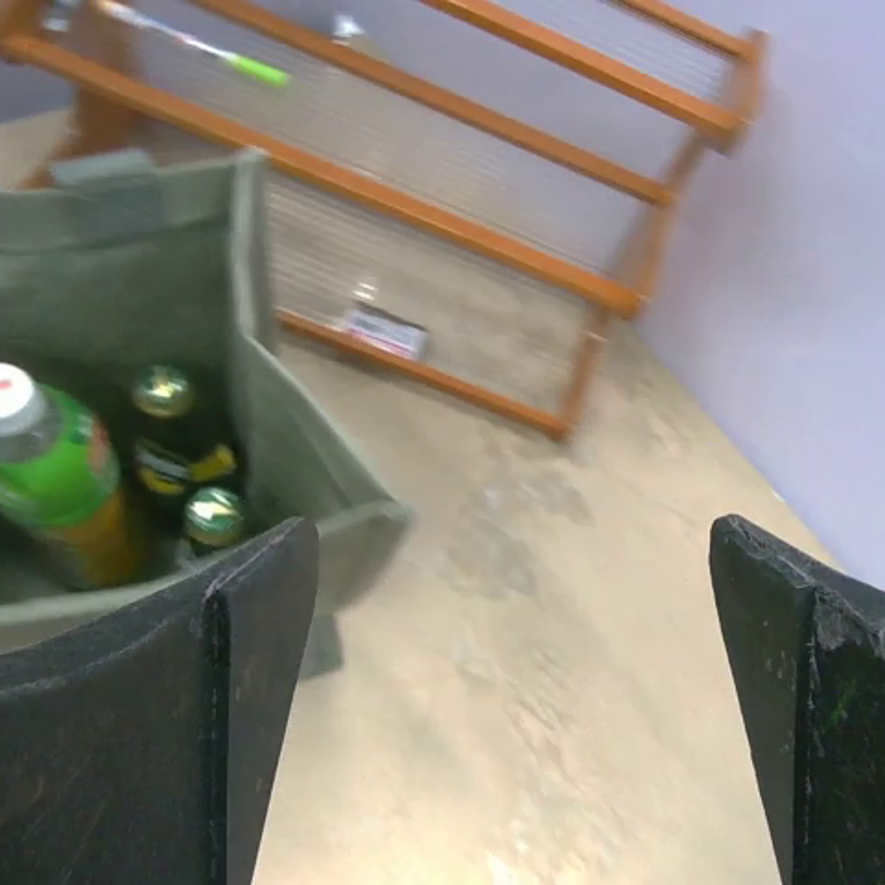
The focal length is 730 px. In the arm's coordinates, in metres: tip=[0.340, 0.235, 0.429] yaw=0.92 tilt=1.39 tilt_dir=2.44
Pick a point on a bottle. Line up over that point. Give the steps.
Bottle: at (34, 450)
Spot straight below the gripper: (349, 747)
Error right in the image ≈ -0.176 m
Error up in the image ≈ 0.107 m
Image right, in the arm's axes = (cos(yaw), sin(yaw)) = (cos(0.92), sin(0.92)) = (0.606, 0.796)
Image up, in the arm's axes = (-sin(yaw), cos(yaw)) = (-0.796, 0.606)
Move = error right × image right + error up × image up = -0.176 × (0.606, 0.796) + 0.107 × (-0.796, 0.606) = (-0.192, -0.075) m
Goal = tip + move = (0.340, 0.235) + (-0.192, -0.075) = (0.148, 0.160) m
Distance to move = √((-0.192)² + (-0.075)²) = 0.206 m
Lined up before moving (within 0.02 m)? 0.206 ≥ 0.02, so no
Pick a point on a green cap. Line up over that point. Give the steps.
Green cap: at (165, 395)
Spot straight below the gripper: (349, 747)
Error right in the image ≈ -0.127 m
Error up in the image ≈ 0.152 m
Image right, in the arm's axes = (cos(yaw), sin(yaw)) = (cos(0.92), sin(0.92)) = (0.606, 0.796)
Image up, in the arm's axes = (-sin(yaw), cos(yaw)) = (-0.796, 0.606)
Move = error right × image right + error up × image up = -0.127 × (0.606, 0.796) + 0.152 × (-0.796, 0.606) = (-0.198, -0.009) m
Goal = tip + move = (0.340, 0.235) + (-0.198, -0.009) = (0.142, 0.226) m
Distance to move = √((-0.198)² + (-0.009)²) = 0.198 m
Lined up before moving (within 0.02 m)? 0.198 ≥ 0.02, so no
